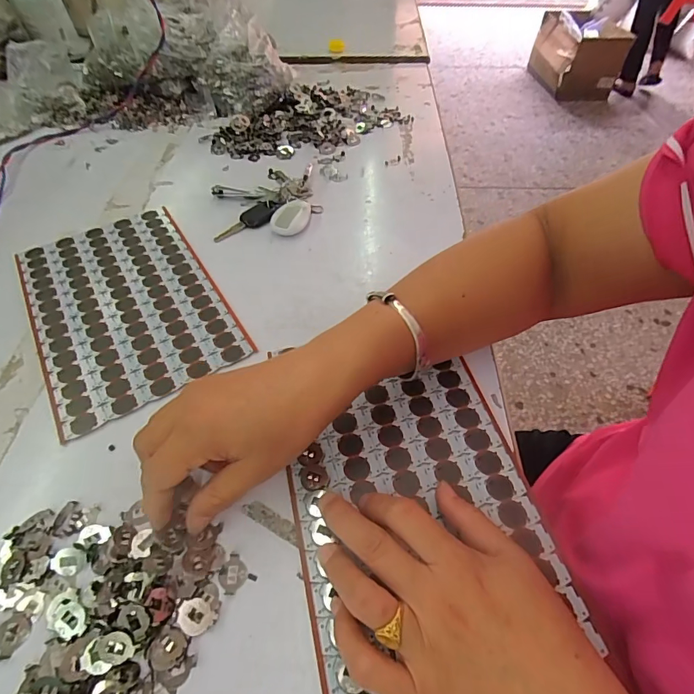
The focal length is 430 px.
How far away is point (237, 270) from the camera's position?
425mm

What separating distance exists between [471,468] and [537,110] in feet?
8.38

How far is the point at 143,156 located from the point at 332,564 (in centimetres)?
57.3

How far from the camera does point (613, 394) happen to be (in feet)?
3.98

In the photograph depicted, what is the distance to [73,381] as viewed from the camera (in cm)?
34.4

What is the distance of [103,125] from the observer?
2.050 feet

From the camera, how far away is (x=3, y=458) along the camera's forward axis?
30.7 centimetres

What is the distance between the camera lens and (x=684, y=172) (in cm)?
22.8

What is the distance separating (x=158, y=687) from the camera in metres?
0.23

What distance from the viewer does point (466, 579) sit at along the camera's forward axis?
0.711ft

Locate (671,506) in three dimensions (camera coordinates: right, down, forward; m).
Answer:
(0.149, 0.073, 0.196)

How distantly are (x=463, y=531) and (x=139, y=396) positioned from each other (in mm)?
257

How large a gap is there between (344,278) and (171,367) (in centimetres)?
17.8

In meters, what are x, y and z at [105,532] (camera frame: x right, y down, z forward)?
(-0.153, 0.117, 0.269)

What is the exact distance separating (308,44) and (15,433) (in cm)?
131.1

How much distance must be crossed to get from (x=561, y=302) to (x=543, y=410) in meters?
0.97

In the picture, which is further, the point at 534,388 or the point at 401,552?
the point at 534,388

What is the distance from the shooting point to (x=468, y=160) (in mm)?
2024

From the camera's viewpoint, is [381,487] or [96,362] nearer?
[381,487]

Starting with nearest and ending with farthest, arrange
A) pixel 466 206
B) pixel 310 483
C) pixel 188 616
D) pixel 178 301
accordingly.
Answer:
pixel 188 616, pixel 310 483, pixel 178 301, pixel 466 206

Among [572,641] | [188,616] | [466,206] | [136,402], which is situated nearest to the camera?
[572,641]

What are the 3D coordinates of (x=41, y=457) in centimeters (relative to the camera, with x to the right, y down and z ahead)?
(-21.9, 7.9, 30.6)

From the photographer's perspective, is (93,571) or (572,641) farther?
(93,571)
